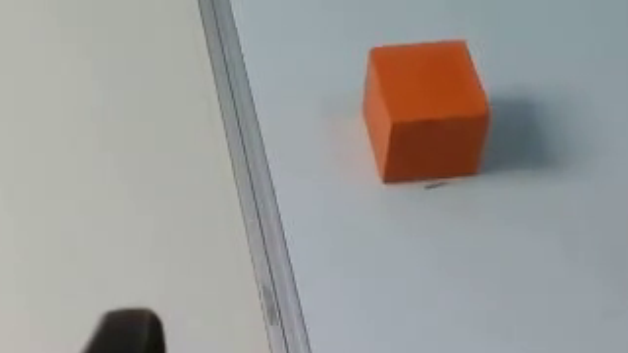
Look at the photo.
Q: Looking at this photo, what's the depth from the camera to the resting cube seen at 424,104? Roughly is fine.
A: I'd estimate 58 centimeters.
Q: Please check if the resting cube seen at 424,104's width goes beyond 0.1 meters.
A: No
